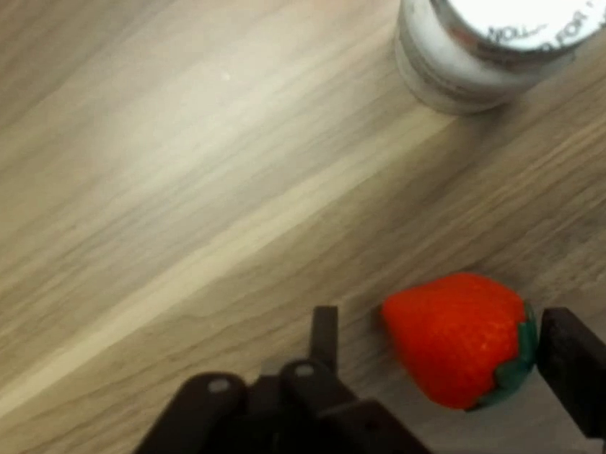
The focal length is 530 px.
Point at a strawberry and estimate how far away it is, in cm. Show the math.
Pixel: (447, 331)
Edges: (402, 364), (534, 314)
Size in pixels = sqrt((534 - 402)^2 + (364 - 314)^2) = 141 px
Actual size ≈ 4.3 cm
Distance from the camera = focal length * actual size / size in pixels = 530 * 4.3 / 141 = 16.2 cm
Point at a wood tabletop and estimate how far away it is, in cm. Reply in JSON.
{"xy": [118, 238], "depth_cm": 19.5}
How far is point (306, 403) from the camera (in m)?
0.109
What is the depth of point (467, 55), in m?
0.111
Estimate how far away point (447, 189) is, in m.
0.185
